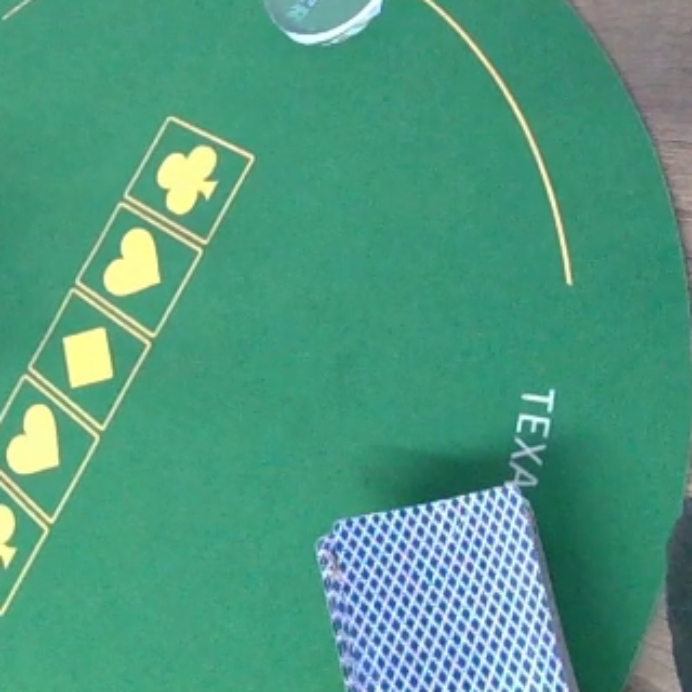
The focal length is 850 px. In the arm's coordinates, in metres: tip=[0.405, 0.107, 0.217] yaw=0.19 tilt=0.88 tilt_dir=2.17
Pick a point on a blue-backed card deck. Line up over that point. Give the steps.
Blue-backed card deck: pixel (459, 628)
Spot straight below the gripper: (582, 552)
Offset right in the picture ~ -0.033 m
Offset up in the picture ~ -0.021 m
Picture right, in the arm's axes = (cos(yaw), sin(yaw)) = (cos(0.19), sin(0.19)) = (0.982, 0.189)
Picture up, in the arm's axes = (-sin(yaw), cos(yaw)) = (-0.189, 0.982)
Move = offset right * picture right + offset up * picture up = -0.033 * (0.982, 0.189) + (-0.021) * (-0.189, 0.982) = (-0.028, -0.027) m
New position = tip + move = (0.405, 0.107) + (-0.028, -0.027) = (0.377, 0.080) m
Distance to move = sqrt((-0.028)**2 + (-0.027)**2) = 0.039 m
Already lined up (within 0.02 m)? 0.039 >= 0.02, so no
